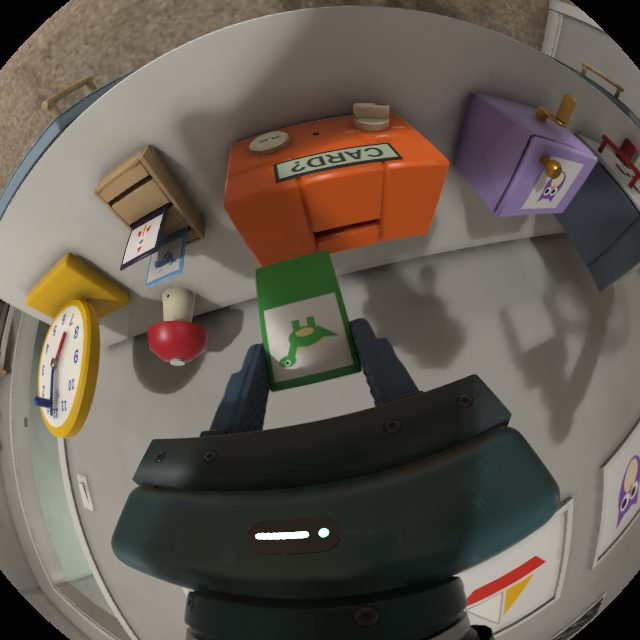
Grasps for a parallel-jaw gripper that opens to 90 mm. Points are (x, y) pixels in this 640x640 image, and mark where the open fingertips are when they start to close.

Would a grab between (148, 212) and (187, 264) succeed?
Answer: Yes

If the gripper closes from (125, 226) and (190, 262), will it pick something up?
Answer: Yes

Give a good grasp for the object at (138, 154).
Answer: [[124, 233], [191, 253]]

